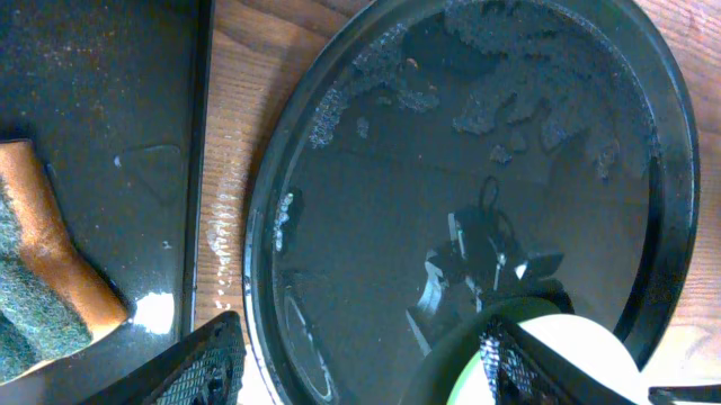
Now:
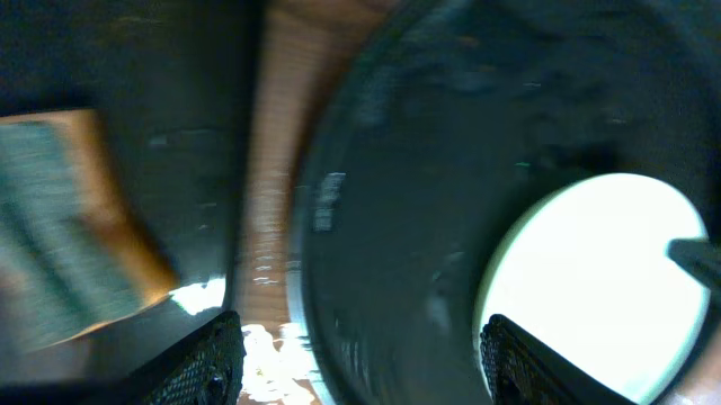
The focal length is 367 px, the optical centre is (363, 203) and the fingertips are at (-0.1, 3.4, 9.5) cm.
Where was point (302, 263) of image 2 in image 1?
[258, 286]
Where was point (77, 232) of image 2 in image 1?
[13, 270]
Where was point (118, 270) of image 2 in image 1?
[63, 306]
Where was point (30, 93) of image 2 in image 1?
out of view
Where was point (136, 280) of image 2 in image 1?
[83, 315]
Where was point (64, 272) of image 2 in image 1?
[1, 313]
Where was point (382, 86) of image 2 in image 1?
[328, 107]
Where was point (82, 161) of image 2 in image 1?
[15, 196]
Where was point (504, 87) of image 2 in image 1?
[450, 105]
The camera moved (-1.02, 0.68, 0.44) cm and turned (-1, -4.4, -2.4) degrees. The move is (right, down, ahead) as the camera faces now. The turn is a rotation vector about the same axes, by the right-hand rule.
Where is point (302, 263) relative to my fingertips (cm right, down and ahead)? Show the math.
Match in image 1: (258, 286)
Lens distortion: small
Without the rotation = (258, 286) rotated by (1, 4.4, 2.4) degrees = (285, 274)
Disparity in x = 285 - 302 = -17 px
Pixels from centre = 285 - 363 = -78 px
Depth = (focal length * move right - pixels from centre * move ahead) / disparity = (367 * (-1.02) - (-78) * 0.44) / (-17) = (-374.34 - (-34.32)) / (-17) = -340.02 / (-17) = 20.0 cm
Right of the camera = (x - centre x) * depth / focal length = (302 - 363) * 20.0 / 367 = -3.3 cm
Down from the camera = (y - centre y) * depth / focal length = (263 - 203) * 20.0 / 367 = 3.3 cm
Offset = (right, down, depth) - fingertips = (-3.3, 3.3, 20.0) - (-0.1, 3.4, 9.5) = (-3.2, -0.1, 10.5) cm
Would the fingertips close on that exact spot? no
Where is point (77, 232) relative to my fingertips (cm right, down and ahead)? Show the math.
Match in image 1: (13, 270)
Lens distortion: small
Without the rotation = (13, 270) rotated by (1, 4.4, 2.4) degrees = (62, 246)
Disparity in x = 62 - 77 = -15 px
Pixels from centre = 62 - 363 = -301 px
Depth = (focal length * move right - pixels from centre * move ahead) / disparity = (367 * (-1.02) - (-301) * 0.44) / (-15) = (-374.34 - (-132.44)) / (-15) = -241.9 / (-15) = 16.1 cm
Right of the camera: about -12.7 cm
Down from the camera: about 1.3 cm
Offset = (right, down, depth) - fingertips = (-12.7, 1.3, 16.1) - (-0.1, 3.4, 9.5) = (-12.6, -2.1, 6.6) cm
Would the fingertips close on that exact spot? no
